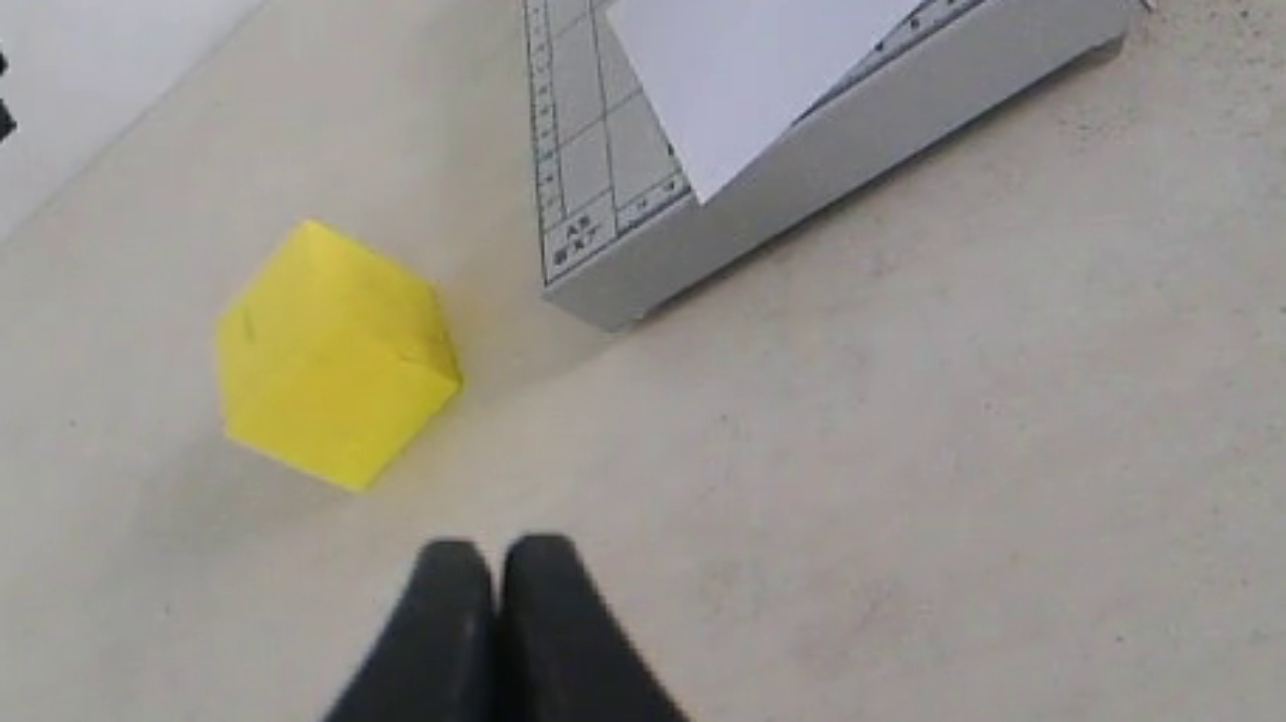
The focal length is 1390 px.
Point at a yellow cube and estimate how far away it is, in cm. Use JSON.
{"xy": [334, 345], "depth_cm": 46.6}
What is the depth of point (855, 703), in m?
0.324
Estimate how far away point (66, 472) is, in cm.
72.5
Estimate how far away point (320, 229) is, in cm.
49.8
